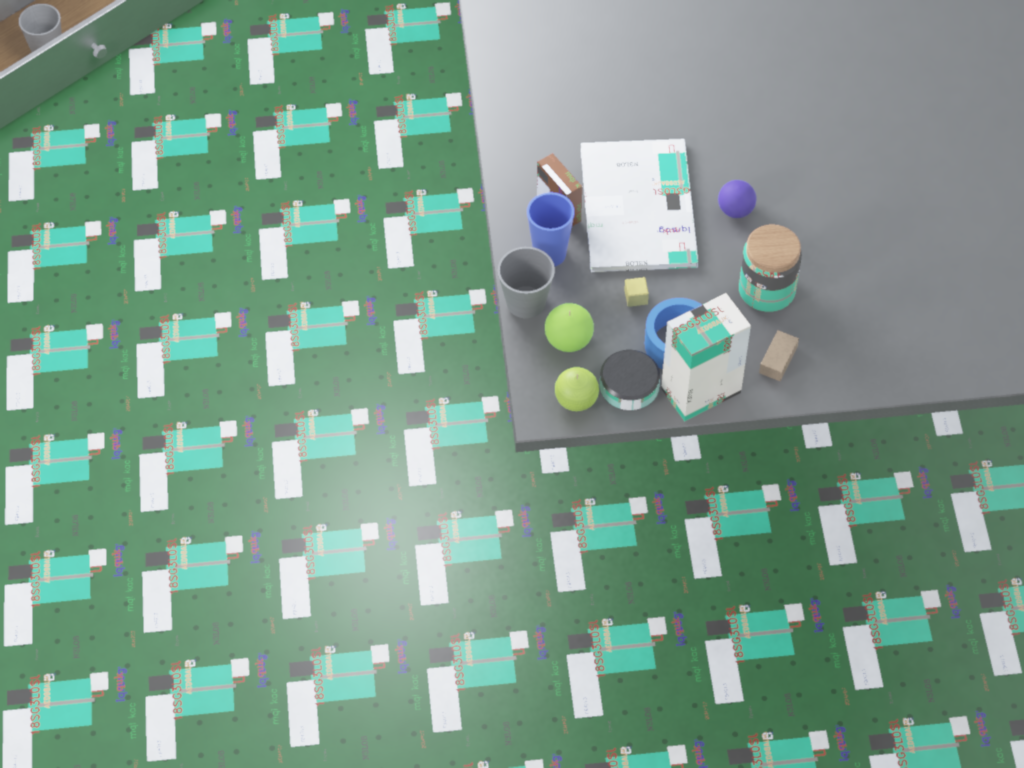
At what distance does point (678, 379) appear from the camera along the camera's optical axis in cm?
322.0

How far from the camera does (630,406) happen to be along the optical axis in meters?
3.272

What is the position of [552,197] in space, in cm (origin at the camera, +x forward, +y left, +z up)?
(336.4, -5.9, 27.0)

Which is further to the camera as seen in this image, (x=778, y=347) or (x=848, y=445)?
(x=848, y=445)

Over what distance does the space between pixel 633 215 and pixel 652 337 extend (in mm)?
244

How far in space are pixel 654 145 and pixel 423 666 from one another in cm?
99.1

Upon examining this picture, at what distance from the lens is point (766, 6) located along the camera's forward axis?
3.688 m

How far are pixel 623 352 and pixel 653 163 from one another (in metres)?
0.360

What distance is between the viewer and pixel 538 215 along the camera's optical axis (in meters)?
3.386

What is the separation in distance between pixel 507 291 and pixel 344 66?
142.4 cm

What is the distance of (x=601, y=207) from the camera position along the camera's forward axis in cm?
346.0

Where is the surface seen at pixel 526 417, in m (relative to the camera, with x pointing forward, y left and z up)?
(3.280, -0.021, -0.047)

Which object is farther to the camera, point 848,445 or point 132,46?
point 132,46

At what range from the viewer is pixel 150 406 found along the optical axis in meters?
4.184

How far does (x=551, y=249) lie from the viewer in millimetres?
3373

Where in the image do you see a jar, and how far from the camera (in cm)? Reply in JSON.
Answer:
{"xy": [770, 268], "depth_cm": 328.3}

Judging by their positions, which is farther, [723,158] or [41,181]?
[41,181]

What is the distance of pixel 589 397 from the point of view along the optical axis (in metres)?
3.248
